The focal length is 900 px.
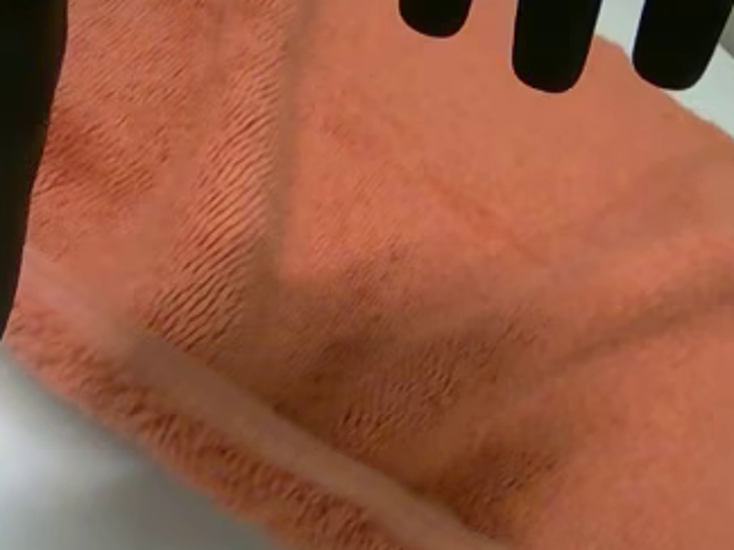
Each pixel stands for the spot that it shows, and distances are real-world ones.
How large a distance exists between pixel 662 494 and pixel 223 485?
0.140m

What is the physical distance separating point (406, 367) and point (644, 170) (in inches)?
7.92

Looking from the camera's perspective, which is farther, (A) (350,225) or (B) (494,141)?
(B) (494,141)

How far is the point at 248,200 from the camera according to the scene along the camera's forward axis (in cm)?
26.7

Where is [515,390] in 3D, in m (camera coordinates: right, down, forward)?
(0.045, 0.035, 0.268)

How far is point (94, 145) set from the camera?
0.853ft

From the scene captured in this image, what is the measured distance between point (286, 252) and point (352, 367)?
0.042m

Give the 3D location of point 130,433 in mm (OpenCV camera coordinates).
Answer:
(-53, 35, 200)

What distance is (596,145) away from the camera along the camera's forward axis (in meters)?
0.399

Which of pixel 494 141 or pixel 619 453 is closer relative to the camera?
pixel 619 453

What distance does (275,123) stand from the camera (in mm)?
300

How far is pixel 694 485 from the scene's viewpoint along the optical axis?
276 millimetres

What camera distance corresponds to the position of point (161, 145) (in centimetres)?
27.0

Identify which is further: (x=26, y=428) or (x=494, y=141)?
(x=494, y=141)

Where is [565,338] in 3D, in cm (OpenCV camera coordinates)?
(6.6, 2.1, 29.3)

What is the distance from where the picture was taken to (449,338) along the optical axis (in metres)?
0.269

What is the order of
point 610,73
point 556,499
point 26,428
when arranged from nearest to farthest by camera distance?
point 26,428 < point 556,499 < point 610,73

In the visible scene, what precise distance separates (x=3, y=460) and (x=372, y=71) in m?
0.219

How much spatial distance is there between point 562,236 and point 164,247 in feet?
0.520

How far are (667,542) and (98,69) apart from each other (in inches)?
8.78

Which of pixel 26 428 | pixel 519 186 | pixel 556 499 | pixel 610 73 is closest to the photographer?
pixel 26 428

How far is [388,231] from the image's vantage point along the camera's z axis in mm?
294

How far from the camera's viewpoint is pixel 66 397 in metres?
0.198
